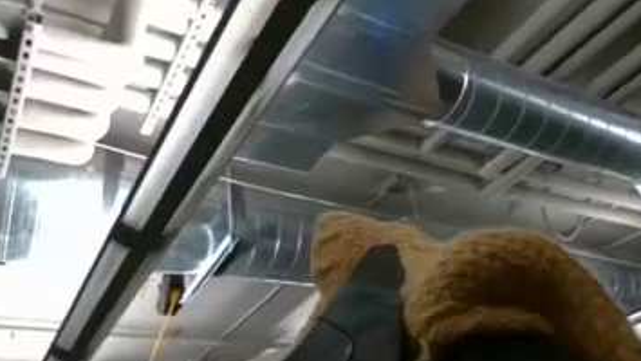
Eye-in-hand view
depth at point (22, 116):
2.10 metres.
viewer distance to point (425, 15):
1.90 metres.
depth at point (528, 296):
0.08 metres.
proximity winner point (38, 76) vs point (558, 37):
Point (38, 76).
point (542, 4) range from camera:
2.38 metres.
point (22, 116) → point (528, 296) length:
2.31 metres.
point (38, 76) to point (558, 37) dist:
2.06 metres.
